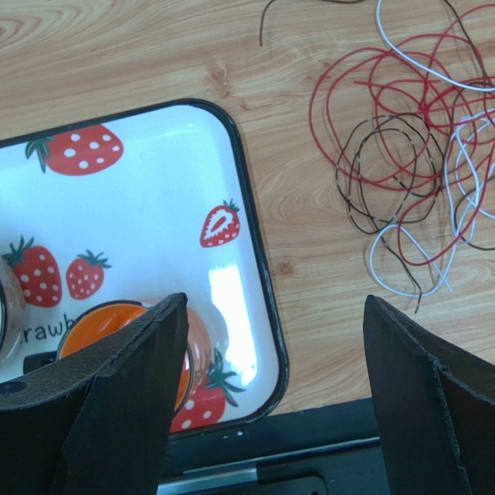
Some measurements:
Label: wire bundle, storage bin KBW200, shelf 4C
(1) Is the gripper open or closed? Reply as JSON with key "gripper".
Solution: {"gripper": "open"}
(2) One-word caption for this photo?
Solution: Tabletop
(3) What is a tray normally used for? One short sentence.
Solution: It is used for carrying or holding things such as food and drinks.
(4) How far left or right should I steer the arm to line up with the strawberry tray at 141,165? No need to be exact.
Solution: left: 12 cm
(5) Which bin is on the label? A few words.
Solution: Storage bin KBW200
